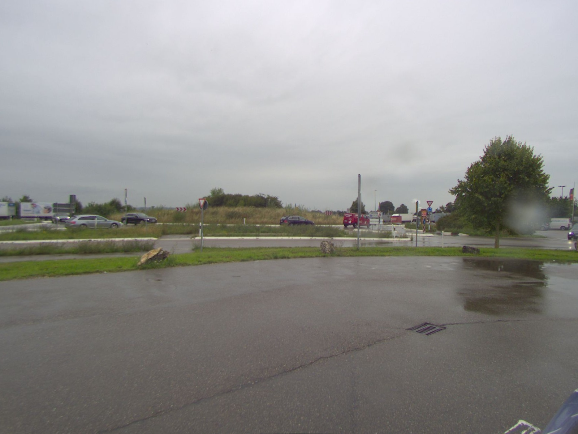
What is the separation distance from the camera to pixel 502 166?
1738cm

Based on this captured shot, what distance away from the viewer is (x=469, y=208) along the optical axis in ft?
61.7

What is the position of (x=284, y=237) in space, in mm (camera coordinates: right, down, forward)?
(-383, 1662, 30591)

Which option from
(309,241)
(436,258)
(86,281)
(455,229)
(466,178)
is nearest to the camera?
(86,281)

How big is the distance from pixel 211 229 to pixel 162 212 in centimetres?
1900

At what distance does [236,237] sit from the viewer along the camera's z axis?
30077mm

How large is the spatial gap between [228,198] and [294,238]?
116 feet

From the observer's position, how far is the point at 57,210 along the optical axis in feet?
124

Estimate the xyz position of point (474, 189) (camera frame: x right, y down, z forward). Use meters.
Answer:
(9.40, -1.33, 17.90)

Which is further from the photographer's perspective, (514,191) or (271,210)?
(271,210)

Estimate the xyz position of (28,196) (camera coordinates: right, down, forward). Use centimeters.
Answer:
(-5667, -434, 7950)

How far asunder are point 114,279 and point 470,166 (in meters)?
17.8

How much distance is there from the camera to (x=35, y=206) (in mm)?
69836

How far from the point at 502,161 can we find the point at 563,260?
19.5ft

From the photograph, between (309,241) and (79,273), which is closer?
(79,273)

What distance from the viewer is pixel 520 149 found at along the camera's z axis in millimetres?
17287

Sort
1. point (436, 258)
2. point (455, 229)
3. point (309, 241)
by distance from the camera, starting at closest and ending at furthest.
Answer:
point (436, 258) < point (309, 241) < point (455, 229)

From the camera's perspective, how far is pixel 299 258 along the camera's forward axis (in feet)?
36.1

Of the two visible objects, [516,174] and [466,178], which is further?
[466,178]

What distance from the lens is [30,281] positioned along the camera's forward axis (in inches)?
286

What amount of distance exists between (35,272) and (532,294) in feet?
67.4

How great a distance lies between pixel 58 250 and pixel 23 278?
13.7 m

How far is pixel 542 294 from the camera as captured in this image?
1687 cm
